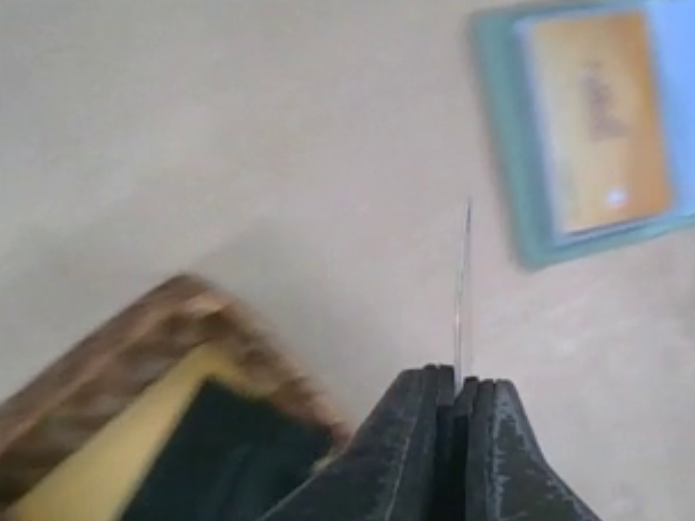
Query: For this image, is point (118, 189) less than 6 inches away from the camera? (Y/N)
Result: N.
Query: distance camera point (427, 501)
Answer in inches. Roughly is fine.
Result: Looks like 4 inches.
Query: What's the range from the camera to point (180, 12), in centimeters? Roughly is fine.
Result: Approximately 37 centimeters.
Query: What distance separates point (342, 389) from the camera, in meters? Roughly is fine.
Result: The depth is 0.39 meters.
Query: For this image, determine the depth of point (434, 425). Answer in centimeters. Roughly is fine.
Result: About 11 centimeters from the camera.
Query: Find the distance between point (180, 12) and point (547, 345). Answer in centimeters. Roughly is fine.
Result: They're about 20 centimeters apart.
